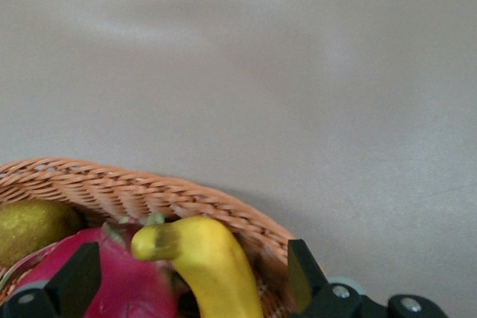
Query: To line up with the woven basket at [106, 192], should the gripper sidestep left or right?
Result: left
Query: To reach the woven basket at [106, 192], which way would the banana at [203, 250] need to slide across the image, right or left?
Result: left
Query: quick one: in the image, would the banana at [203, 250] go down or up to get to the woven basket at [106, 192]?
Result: up
